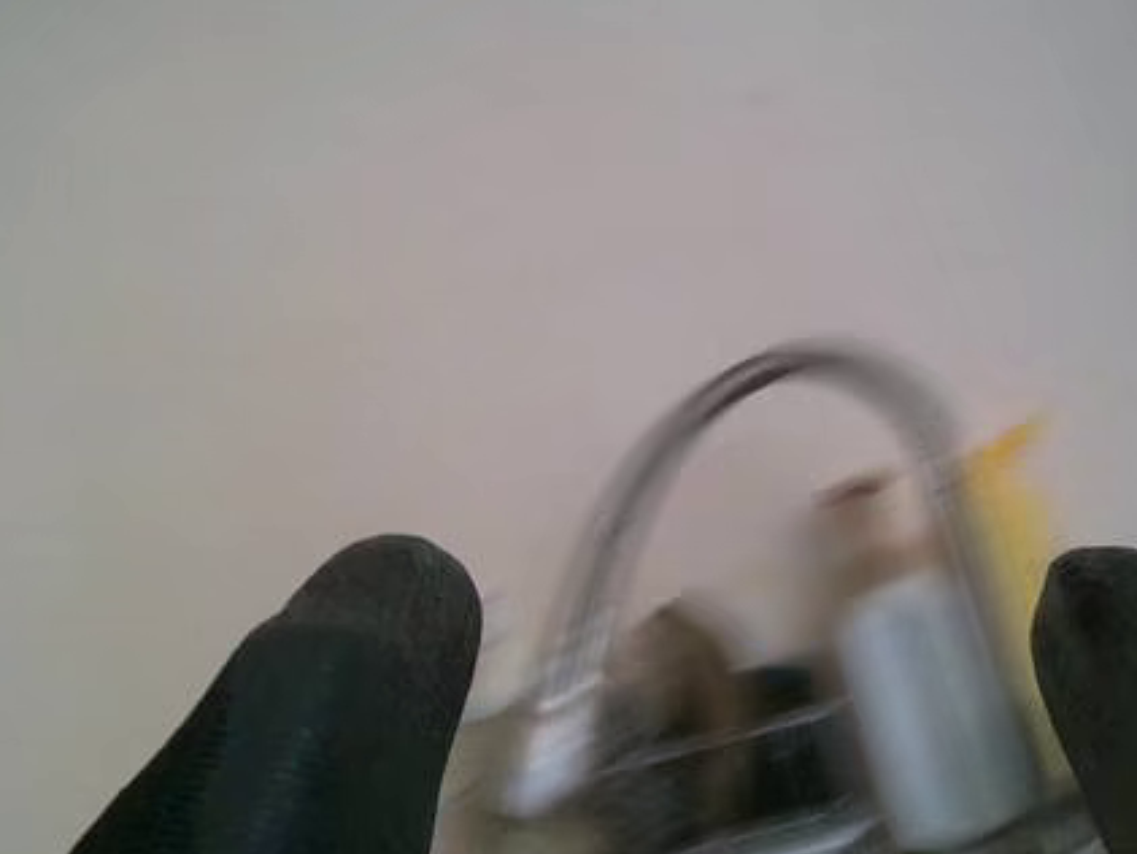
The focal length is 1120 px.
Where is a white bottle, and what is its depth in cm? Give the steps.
Pixel: (935, 717)
Endpoints: (855, 479), (975, 838)
Size in pixels = sqrt((975 - 855)^2 + (838 - 479)^2) = 379 px
Physical size: about 17.4 cm
Distance from the camera = focal length * physical size / size in pixels = 1120 * 17.4 / 379 = 51.4 cm
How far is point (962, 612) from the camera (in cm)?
51.6
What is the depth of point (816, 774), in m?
0.53
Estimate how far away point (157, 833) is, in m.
0.06
